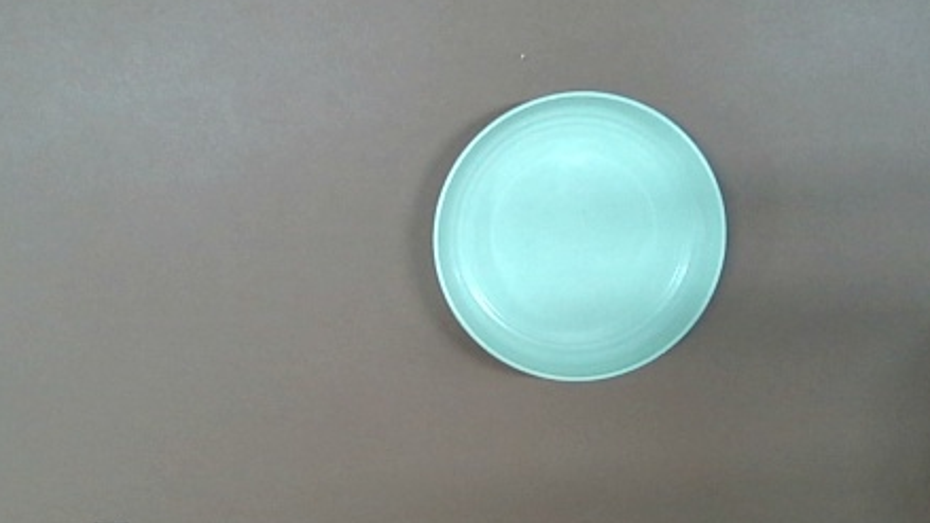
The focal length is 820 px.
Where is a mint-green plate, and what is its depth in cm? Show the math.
Position in the image: (581, 212)
Opposite edges: (435, 236), (725, 236)
Size in pixels = 725 - 435 = 290 px
Physical size ≈ 18.3 cm
Distance = focal length × physical size / size in pixels = 820 × 18.3 / 290 = 51.7 cm
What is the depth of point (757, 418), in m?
0.549
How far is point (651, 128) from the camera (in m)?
0.515
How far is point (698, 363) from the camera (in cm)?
54.7
